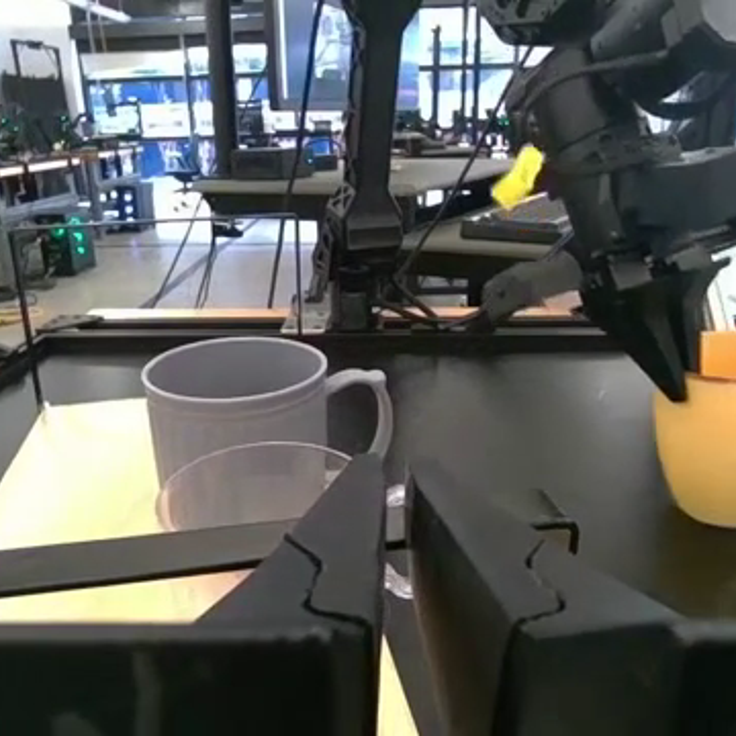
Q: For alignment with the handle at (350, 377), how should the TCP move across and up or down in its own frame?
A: It's 0.1 in left and 2.3 in down in the gripper's frame.
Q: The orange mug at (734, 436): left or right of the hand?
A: Confirmed: right.
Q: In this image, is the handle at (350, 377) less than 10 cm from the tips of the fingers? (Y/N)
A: N
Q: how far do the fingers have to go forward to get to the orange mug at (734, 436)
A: Approximately 9.5 in.
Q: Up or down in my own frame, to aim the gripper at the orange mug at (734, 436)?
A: You'd move down.
